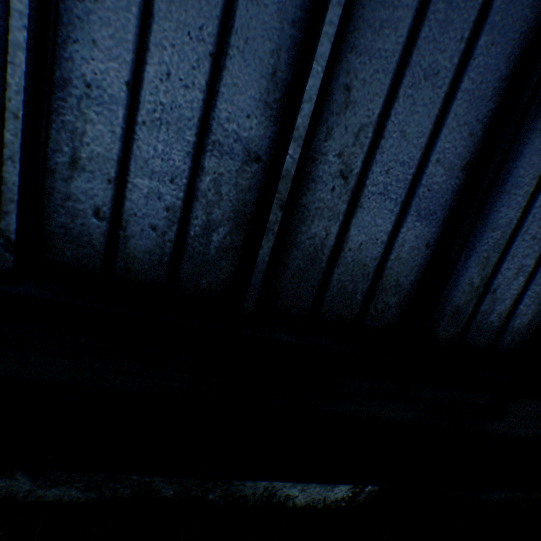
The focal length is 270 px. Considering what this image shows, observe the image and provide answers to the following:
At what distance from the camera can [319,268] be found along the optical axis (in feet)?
6.63

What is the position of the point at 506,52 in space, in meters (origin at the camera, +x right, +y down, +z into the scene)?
(1.57, -1.44, 1.79)

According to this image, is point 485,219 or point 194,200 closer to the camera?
point 194,200

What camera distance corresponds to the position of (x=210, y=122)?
64.1 inches

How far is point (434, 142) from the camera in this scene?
6.19ft

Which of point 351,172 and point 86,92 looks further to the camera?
point 351,172

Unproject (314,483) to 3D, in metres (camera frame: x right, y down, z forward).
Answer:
(0.42, 2.06, 2.61)

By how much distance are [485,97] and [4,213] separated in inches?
121

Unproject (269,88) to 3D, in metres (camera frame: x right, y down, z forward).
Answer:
(-0.01, -1.09, 1.62)

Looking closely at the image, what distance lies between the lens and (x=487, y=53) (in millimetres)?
1773

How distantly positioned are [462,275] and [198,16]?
258 cm

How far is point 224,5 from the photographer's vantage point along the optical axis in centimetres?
147

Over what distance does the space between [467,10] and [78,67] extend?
2328 millimetres

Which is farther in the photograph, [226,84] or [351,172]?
[351,172]

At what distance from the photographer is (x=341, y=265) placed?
2.04 m

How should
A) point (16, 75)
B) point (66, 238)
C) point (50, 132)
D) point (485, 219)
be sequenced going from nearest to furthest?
1. point (16, 75)
2. point (50, 132)
3. point (66, 238)
4. point (485, 219)

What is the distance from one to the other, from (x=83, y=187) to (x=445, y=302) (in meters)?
2.80

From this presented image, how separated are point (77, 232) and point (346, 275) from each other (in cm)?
184

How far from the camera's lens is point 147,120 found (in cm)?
157

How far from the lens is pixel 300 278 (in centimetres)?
202

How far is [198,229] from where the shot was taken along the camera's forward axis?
1.80 m

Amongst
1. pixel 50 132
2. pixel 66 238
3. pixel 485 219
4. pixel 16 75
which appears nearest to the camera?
pixel 16 75

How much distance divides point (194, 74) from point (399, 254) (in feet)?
5.99
